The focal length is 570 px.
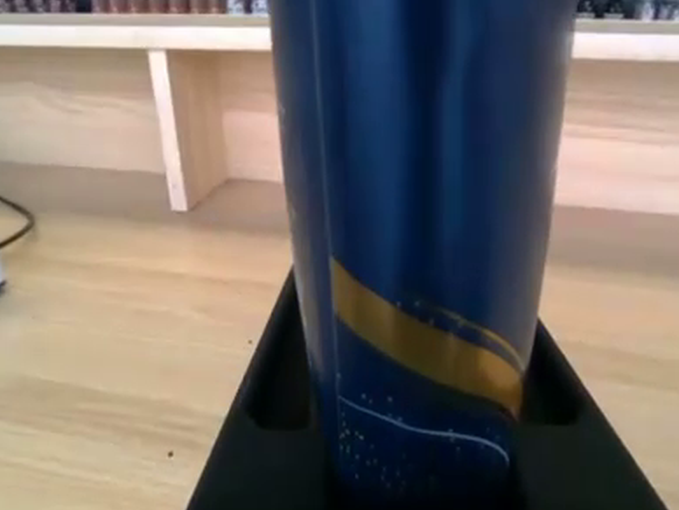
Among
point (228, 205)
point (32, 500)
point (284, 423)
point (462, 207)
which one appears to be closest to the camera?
point (462, 207)

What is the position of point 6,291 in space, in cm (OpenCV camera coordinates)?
(-27.0, 3.0, 46.6)

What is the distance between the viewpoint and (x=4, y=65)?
27.91 inches

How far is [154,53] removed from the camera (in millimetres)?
541

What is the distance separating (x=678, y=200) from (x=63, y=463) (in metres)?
0.565

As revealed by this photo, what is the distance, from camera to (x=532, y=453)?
7.1 centimetres

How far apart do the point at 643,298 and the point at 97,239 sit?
0.478 meters

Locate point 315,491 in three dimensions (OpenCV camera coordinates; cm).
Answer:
(-0.3, 2.8, 6.7)

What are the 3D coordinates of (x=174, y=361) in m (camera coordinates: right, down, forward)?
(-0.109, 0.071, 0.379)

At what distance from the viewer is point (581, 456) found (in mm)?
71

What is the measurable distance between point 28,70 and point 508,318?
782 millimetres

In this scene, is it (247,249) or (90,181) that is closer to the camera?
(247,249)

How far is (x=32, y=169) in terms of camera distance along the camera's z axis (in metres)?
0.741

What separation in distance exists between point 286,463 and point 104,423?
0.984ft

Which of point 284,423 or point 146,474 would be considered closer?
point 284,423

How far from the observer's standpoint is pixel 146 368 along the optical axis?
1.227 ft

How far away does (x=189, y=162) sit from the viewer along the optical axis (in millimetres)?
601

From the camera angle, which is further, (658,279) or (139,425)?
(658,279)

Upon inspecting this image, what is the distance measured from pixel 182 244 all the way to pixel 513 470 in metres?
0.491

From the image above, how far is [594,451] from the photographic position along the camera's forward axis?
0.072 m

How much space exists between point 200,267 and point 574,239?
336 mm

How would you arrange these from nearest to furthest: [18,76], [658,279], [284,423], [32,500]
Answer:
[284,423]
[32,500]
[658,279]
[18,76]

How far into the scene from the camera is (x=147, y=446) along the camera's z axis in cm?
31.4
